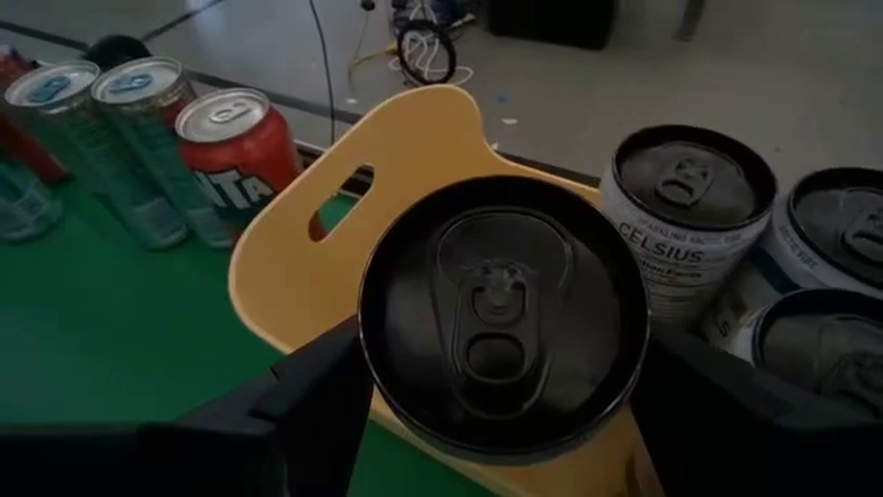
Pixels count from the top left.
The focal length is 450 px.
Would it be wrong to say the teal can at (50, 101) is in the right half of the picture?

yes

For which would a laser rangefinder at the camera measure a longer light flight time: the white can at (817, 250) or the teal can at (50, 101)?

the teal can

If you stuck a marker halfway between the white can at (817, 250) and the teal can at (50, 101), which side of the marker would the teal can at (50, 101) be on, left or right?

left

Counting the white can at (817, 250) and the red can at (237, 145), how many lie further right in the image than the red can at (237, 145): one or none?

one

Which of the red can at (237, 145) or the white can at (817, 250) could a straight wire from the camera reach only using the longer length?

the red can

